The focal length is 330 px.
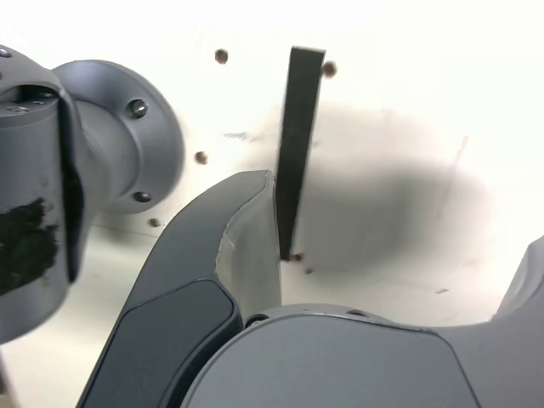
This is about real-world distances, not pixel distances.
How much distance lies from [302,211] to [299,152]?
0.04 m

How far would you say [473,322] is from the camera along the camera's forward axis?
25.7 centimetres

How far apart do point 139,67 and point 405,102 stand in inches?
6.44

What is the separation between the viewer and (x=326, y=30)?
0.600ft

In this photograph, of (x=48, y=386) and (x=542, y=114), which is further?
(x=48, y=386)

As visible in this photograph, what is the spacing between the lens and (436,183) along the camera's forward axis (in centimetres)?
21.2

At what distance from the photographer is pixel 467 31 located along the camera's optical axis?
0.17 metres

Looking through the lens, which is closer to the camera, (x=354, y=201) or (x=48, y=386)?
(x=354, y=201)

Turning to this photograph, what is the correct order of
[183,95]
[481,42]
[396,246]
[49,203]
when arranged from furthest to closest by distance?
[396,246] > [183,95] > [481,42] > [49,203]

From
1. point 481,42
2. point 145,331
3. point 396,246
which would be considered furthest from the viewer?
point 396,246

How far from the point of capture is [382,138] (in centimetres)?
20.4

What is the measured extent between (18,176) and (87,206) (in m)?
0.05

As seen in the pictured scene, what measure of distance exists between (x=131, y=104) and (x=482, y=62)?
0.20m

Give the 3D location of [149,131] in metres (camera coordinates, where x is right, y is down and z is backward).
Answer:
(-0.076, -0.046, -0.208)

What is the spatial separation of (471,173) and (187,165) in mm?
186

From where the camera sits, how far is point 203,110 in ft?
0.70

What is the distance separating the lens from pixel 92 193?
0.17 metres

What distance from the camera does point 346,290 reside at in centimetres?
26.0

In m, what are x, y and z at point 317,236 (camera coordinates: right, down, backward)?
(0.035, 0.023, -0.242)

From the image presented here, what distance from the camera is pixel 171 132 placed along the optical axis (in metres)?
0.21

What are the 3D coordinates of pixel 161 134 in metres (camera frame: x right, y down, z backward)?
(-0.069, -0.045, -0.212)

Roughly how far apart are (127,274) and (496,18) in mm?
309
